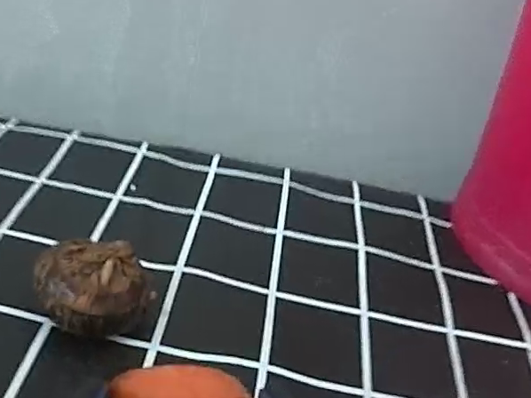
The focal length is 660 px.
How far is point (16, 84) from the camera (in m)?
0.40
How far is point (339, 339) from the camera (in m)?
0.25
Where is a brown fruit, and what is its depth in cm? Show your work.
Location: (96, 287)
Edges: (34, 289), (153, 289)
Size in the image = 153 - 34 = 119 px
Actual size ~ 4.3 cm
Depth = focal length * actual size / size in the image = 660 * 4.3 / 119 = 23.8 cm
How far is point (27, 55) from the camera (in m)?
0.39
